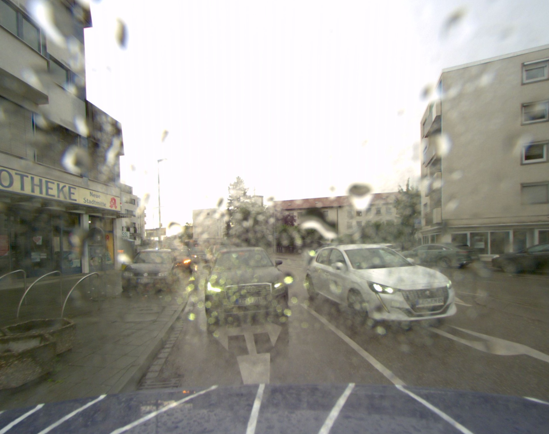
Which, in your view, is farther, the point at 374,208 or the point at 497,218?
the point at 374,208

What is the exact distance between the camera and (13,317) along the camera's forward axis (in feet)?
16.0

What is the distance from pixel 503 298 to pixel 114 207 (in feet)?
57.6

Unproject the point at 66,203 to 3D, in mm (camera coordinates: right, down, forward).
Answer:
(-9618, -604, 11981)

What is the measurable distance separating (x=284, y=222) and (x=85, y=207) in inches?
1621

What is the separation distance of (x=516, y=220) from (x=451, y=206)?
4017 millimetres

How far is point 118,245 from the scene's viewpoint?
1538cm

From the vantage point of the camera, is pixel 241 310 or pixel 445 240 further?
pixel 445 240

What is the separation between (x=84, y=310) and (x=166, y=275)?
2583mm

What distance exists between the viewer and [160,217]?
2030 cm

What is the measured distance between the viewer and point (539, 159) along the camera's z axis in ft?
77.0

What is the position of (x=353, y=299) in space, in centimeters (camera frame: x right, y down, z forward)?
(150, 161, 503)

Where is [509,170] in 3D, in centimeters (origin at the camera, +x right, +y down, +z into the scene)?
(1645, -312, 2005)

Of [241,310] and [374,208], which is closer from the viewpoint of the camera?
[241,310]

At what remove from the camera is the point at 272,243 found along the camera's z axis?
45392mm

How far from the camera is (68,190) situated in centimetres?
1215

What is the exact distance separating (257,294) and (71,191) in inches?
477

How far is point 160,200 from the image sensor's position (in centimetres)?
2048

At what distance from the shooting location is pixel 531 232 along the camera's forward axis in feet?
64.4

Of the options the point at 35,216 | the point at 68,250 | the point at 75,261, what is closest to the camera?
the point at 35,216

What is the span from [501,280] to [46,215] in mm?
20276

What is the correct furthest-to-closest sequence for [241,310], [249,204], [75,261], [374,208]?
[374,208], [249,204], [75,261], [241,310]

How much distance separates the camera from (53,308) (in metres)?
6.40
